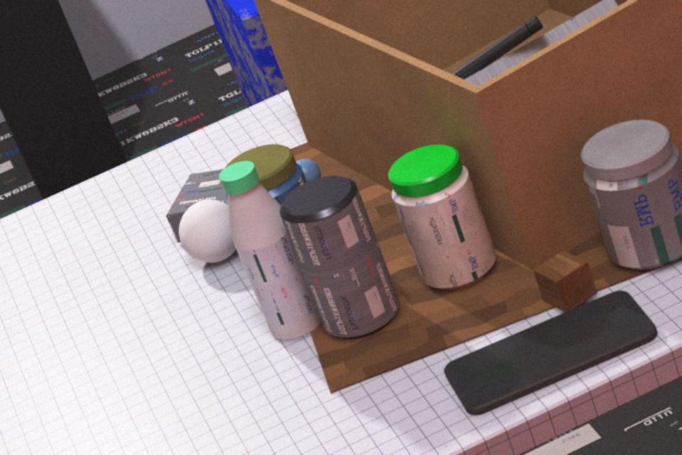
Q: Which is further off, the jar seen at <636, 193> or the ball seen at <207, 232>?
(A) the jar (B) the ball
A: (B) the ball
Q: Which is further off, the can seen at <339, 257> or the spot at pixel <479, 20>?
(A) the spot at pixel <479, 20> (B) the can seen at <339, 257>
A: (A) the spot at pixel <479, 20>
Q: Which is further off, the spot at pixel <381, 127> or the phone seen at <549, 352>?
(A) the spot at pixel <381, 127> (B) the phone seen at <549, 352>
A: (A) the spot at pixel <381, 127>
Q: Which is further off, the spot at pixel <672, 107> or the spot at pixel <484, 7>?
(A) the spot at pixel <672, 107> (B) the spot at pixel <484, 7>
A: (B) the spot at pixel <484, 7>
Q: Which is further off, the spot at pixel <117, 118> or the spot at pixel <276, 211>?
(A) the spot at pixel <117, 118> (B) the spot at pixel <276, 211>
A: (A) the spot at pixel <117, 118>
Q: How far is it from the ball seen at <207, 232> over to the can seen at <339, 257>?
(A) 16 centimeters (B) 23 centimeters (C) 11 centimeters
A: (B) 23 centimeters
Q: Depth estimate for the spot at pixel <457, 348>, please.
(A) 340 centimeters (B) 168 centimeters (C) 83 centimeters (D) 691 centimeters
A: (B) 168 centimeters
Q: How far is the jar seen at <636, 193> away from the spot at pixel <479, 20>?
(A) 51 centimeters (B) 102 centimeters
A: (A) 51 centimeters
